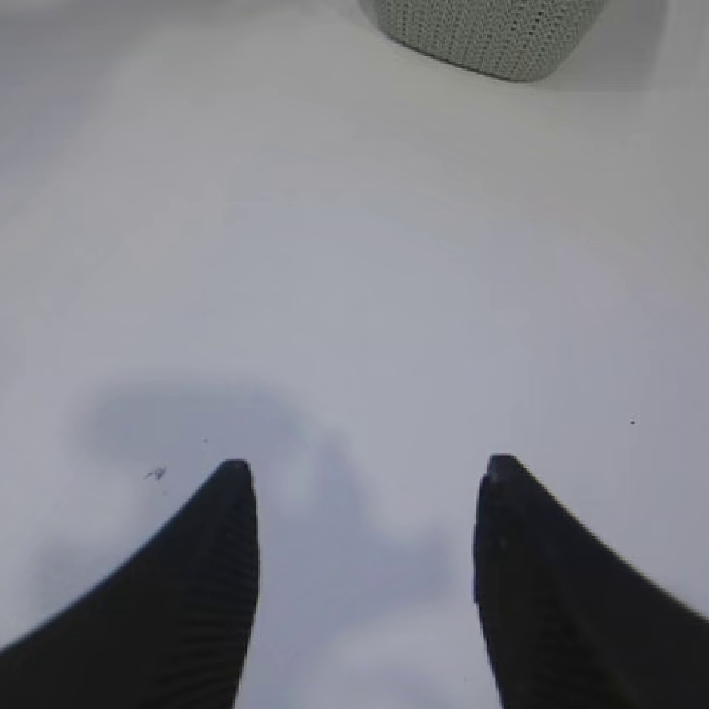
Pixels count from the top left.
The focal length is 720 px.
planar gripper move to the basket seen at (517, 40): right: 95 mm; up: 49 mm
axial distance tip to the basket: 347 mm
